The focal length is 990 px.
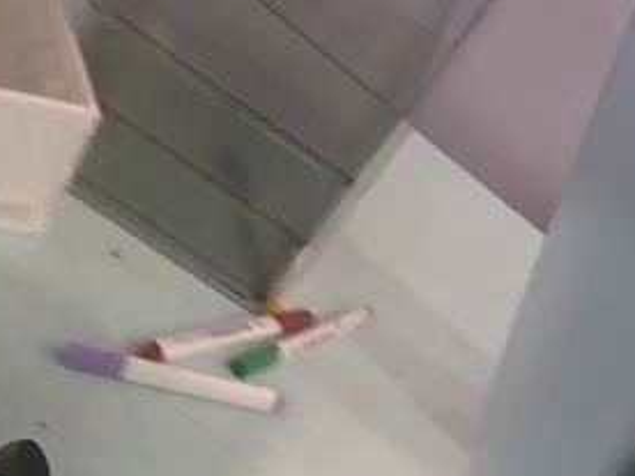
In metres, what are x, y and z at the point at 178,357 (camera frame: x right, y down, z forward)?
(-0.075, 0.065, 0.530)

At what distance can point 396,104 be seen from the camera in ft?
1.65

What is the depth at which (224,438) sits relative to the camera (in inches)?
20.13

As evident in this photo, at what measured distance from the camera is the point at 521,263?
0.80 m

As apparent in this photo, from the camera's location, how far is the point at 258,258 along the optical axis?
1.896 feet

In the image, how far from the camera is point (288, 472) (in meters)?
0.52

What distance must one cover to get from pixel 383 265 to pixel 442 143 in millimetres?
253

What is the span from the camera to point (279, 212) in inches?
21.87

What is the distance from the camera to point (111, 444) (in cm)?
47.2

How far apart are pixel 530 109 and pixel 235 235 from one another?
395 millimetres

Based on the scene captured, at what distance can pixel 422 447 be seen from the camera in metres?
0.59

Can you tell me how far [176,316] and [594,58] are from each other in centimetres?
45.7

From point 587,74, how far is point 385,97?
39.4cm

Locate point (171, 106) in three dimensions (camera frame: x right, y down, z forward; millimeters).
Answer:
(-78, -69, 540)

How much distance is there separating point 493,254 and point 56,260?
377 mm

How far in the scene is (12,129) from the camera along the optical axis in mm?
487

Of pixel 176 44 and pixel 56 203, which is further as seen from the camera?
pixel 56 203

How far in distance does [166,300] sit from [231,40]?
0.491 ft

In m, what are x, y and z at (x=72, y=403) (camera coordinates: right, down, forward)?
(-0.119, 0.081, 0.476)
